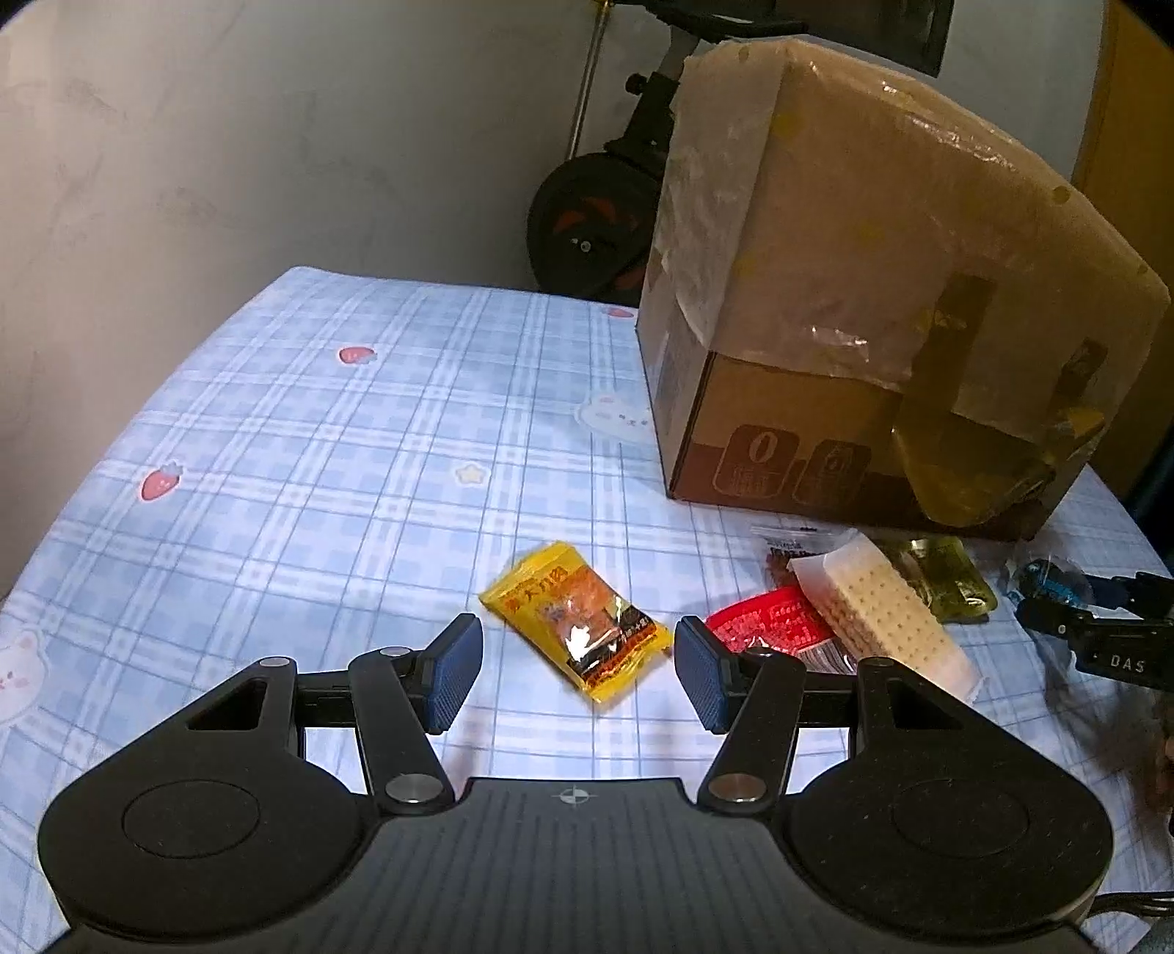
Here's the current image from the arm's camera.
If a robot misplaced the yellow packet at (552,597) onto the red packet at (780,621)'s location, which direction in the image fixes it, left or right?
A) left
B) right
=> A
Of the red packet at (780,621) and the yellow packet at (552,597), how many sit further left in the photo than the yellow packet at (552,597): one or none?
A) none
B) one
=> A
If a spotlight crossed the photo starting at the right edge, would it light the box at (886,323) before or after lighting the centre?
A) before
B) after
=> A
